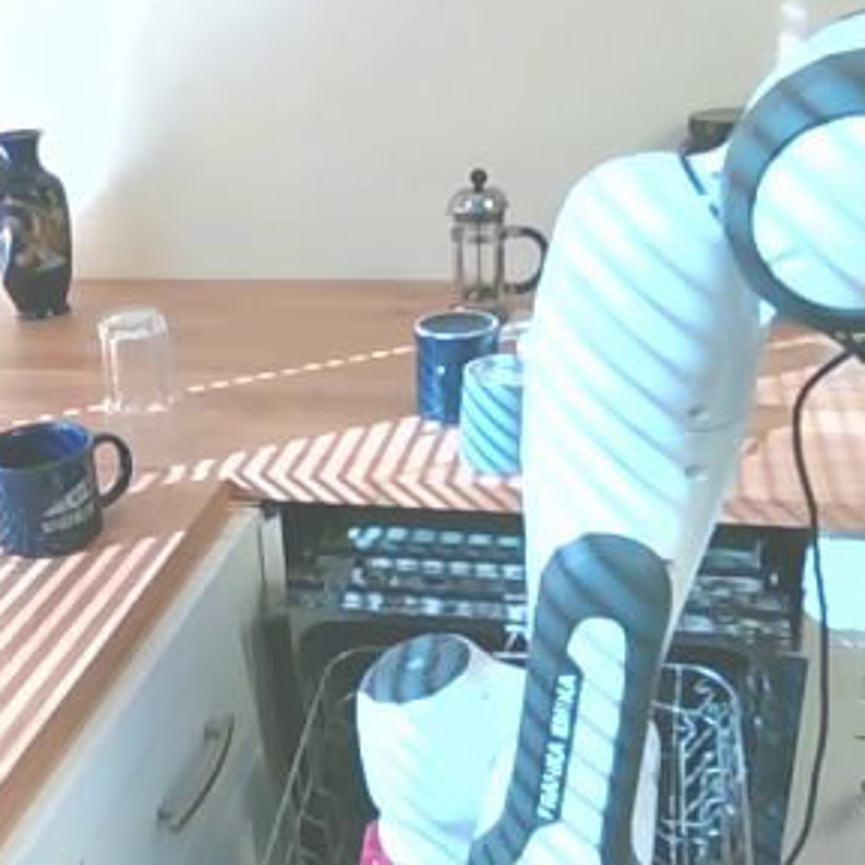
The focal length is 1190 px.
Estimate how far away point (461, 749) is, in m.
0.699
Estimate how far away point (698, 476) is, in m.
0.579
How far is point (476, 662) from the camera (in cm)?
70.9
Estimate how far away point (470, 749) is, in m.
0.703
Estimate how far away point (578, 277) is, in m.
0.571
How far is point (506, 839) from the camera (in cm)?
63.3
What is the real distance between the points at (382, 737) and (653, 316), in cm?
29.9
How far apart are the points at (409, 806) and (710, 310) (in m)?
0.345
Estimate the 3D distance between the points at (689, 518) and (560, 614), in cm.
7.9
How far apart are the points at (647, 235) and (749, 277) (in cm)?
5.4
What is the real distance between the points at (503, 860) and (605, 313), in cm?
29.3
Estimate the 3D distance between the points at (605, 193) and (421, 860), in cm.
41.7
